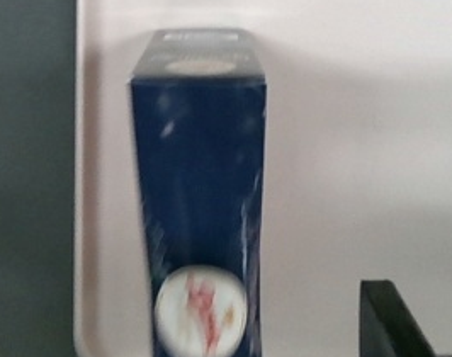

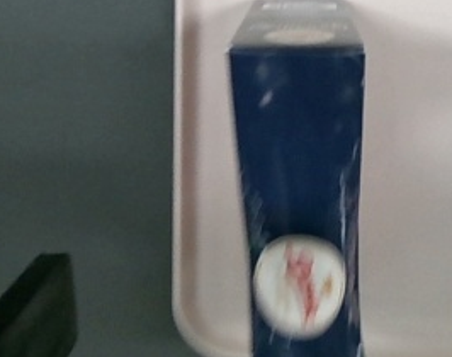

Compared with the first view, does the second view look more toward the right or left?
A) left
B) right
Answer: A
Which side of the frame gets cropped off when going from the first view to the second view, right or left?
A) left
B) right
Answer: B
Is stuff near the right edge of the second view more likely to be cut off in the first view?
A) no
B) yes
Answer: A
